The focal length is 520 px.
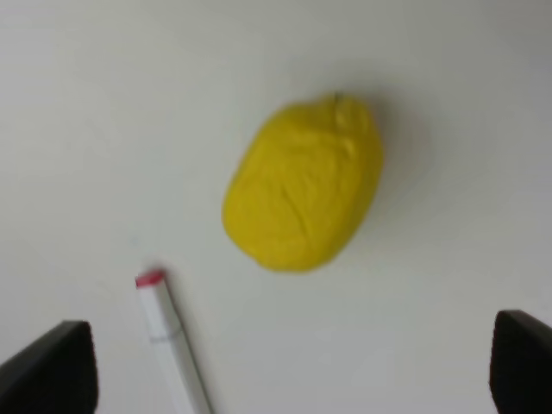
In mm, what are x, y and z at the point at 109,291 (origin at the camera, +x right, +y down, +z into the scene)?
(-104, 52, 327)

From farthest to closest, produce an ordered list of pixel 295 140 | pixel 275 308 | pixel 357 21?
pixel 275 308 → pixel 357 21 → pixel 295 140

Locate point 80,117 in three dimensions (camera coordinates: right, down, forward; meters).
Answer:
(-0.114, -0.052, 0.307)

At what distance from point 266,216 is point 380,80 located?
10.1 centimetres

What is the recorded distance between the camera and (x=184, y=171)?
0.982 ft

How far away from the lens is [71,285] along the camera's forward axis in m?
0.332

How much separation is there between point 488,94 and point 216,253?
6.63 inches

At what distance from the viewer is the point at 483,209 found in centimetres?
27.0

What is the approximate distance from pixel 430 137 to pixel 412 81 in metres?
0.030

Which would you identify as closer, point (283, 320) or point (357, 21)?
point (357, 21)

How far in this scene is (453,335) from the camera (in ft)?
0.933

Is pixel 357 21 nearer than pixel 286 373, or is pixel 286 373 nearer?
pixel 357 21

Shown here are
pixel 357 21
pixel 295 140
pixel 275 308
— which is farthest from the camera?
pixel 275 308

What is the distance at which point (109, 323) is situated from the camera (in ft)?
1.089

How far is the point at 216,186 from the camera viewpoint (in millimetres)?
297

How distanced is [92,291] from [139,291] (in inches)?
1.53

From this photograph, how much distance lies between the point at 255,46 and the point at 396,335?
6.86 inches

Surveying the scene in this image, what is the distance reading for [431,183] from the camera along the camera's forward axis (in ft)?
0.898

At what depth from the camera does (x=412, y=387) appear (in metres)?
0.295

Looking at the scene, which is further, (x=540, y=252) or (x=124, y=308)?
(x=124, y=308)

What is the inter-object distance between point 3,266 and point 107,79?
14.1cm

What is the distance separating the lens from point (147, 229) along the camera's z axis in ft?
1.023

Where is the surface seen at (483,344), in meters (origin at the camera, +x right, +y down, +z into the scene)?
(0.109, 0.072, 0.282)
